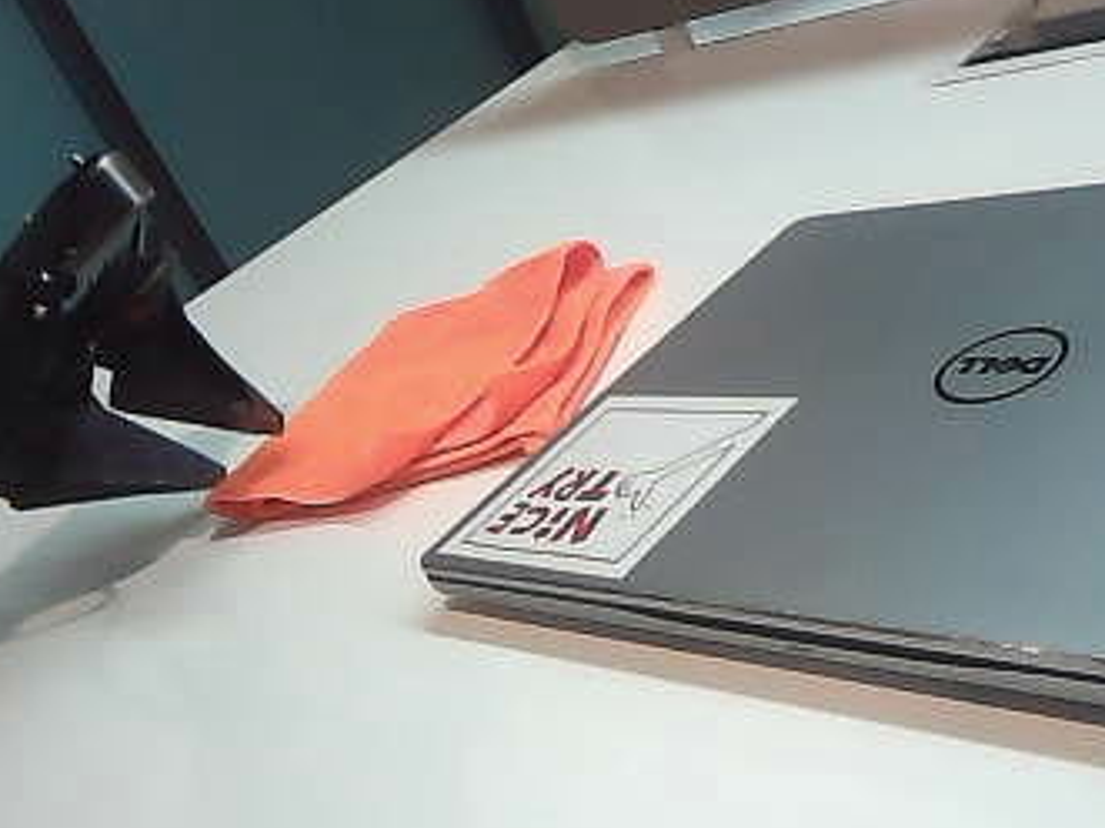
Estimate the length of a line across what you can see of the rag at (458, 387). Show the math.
Actual size ≈ 20.2 cm
Edges: (209, 499), (642, 305)
Size in pixels = √((642 - 209)² + (499 - 305)²) = 474 px
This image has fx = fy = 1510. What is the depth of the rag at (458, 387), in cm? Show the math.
Distance = focal length × actual size / size in pixels = 1510 × 20.2 / 474 = 64.4 cm
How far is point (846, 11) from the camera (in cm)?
95.5
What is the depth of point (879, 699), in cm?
36.5
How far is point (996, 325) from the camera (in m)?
0.459
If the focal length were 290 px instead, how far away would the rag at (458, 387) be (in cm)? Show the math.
Distance = focal length × actual size / size in pixels = 290 × 20.2 / 474 = 12.4 cm
